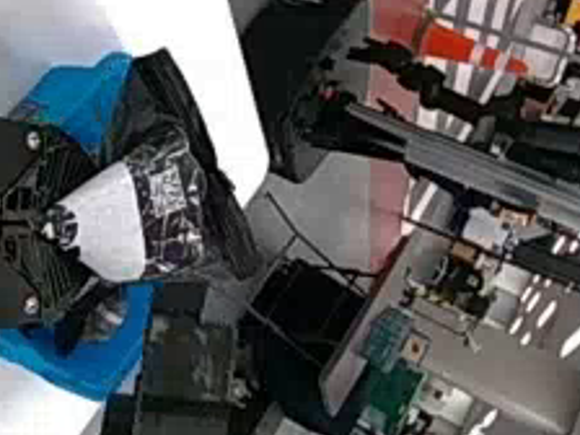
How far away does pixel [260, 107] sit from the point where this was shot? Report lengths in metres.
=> 1.865 metres.
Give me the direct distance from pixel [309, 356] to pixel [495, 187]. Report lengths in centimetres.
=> 148.1 centimetres.
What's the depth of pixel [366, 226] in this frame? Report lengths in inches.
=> 195.8 inches.
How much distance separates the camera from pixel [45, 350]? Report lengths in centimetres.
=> 52.8 centimetres.
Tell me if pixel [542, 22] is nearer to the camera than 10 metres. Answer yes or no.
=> Yes.
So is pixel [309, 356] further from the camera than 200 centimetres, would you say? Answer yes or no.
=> Yes.
